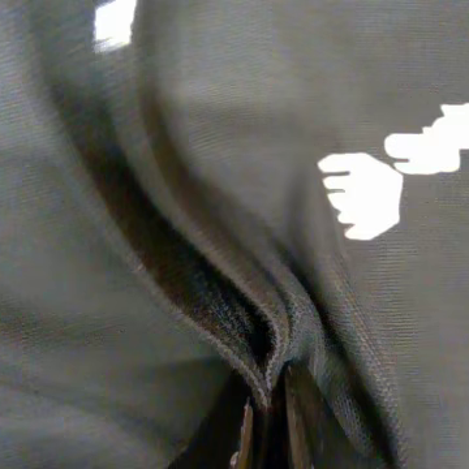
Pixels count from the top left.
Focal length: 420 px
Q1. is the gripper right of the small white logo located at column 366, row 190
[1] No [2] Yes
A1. 1

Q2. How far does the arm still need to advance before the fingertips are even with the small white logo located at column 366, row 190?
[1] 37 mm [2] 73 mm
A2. 1

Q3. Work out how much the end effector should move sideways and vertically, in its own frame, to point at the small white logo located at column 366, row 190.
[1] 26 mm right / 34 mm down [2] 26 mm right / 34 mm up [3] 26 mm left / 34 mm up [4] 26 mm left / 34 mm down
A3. 2

